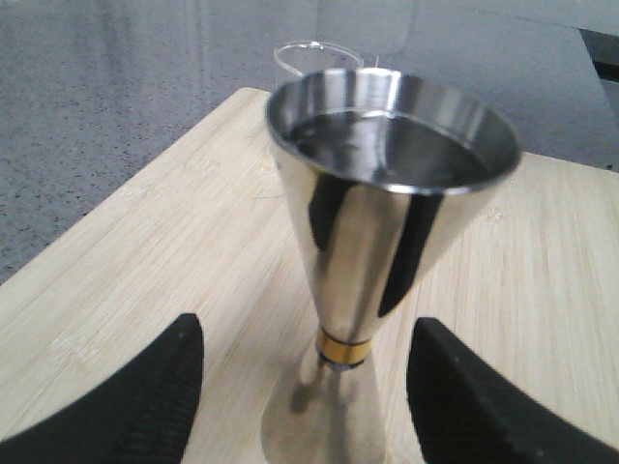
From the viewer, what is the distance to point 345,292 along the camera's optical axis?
0.312ft

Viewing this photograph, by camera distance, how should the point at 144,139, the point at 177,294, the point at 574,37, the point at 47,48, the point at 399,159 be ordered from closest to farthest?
the point at 399,159 < the point at 177,294 < the point at 144,139 < the point at 47,48 < the point at 574,37

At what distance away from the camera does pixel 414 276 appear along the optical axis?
9.1 centimetres

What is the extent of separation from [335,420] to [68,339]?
99mm

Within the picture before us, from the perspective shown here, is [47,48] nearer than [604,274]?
No

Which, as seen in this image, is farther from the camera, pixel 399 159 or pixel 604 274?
pixel 604 274

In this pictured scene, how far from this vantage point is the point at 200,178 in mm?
261

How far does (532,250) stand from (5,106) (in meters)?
0.352

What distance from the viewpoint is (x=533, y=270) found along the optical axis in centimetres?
22.9

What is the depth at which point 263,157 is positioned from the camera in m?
0.285

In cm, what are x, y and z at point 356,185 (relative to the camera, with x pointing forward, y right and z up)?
(7.2, 0.7, 0.4)

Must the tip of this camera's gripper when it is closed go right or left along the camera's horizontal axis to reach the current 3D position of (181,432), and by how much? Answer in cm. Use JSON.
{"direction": "left", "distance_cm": 2.5}

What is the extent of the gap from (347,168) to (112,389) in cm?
6.0

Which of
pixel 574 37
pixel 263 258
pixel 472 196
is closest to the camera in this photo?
pixel 472 196

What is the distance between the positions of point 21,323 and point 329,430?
118mm

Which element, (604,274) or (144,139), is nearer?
(604,274)

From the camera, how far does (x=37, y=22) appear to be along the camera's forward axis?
475mm

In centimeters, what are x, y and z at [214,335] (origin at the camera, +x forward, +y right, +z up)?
(18.1, -3.6, -4.7)

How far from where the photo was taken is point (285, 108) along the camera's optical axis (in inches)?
3.71

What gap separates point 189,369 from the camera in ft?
0.326

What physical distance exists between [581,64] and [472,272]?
1.481 ft

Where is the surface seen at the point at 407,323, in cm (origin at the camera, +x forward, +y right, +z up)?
(19.5, 4.0, -4.5)

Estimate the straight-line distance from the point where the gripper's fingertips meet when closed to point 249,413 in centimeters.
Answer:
5.7

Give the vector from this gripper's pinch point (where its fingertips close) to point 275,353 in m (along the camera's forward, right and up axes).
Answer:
(0.061, -0.013, -0.019)

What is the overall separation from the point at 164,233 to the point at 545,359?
0.560ft

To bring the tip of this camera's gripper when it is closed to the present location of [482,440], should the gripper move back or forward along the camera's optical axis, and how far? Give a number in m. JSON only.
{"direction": "back", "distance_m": 0.040}

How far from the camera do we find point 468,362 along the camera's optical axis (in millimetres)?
91
